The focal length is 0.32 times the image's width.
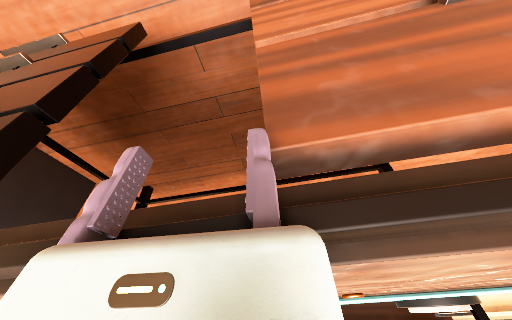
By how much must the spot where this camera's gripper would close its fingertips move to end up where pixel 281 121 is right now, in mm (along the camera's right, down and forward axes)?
(22, -13, 8)

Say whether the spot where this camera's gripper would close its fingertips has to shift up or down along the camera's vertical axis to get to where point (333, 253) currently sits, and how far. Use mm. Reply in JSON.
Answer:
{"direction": "down", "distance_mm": 62}

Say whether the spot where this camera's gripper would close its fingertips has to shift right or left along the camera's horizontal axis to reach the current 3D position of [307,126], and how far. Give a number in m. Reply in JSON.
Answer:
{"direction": "right", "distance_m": 0.038}

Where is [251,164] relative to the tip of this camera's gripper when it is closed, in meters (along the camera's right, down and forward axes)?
(0.002, 0.016, -0.025)

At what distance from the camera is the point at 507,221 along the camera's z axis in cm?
8.2

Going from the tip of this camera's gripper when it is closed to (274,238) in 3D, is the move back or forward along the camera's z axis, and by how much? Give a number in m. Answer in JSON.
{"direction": "back", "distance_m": 0.064}

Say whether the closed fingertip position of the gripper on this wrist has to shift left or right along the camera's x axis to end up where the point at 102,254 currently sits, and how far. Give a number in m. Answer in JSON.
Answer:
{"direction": "left", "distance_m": 0.046}

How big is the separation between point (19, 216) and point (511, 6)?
6.036ft

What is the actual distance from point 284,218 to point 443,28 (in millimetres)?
220

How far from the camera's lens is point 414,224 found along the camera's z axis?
0.079 meters

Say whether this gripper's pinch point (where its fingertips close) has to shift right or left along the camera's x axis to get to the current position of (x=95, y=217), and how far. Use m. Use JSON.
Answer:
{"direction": "left", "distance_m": 0.074}

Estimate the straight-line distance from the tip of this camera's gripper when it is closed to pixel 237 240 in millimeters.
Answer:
73

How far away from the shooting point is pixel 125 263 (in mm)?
57

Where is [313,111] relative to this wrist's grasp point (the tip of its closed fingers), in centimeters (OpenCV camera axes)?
(4.4, -2.0, 0.8)

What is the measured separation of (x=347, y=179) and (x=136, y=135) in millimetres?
1285

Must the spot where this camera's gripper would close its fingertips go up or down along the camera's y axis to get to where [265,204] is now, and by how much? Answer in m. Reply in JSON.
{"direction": "down", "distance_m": 0.032}

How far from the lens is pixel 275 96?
147mm

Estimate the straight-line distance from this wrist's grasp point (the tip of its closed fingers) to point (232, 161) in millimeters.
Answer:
1247

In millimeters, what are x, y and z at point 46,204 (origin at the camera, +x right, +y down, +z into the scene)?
(-1325, 281, 1151)

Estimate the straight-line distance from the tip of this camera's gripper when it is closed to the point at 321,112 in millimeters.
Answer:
53
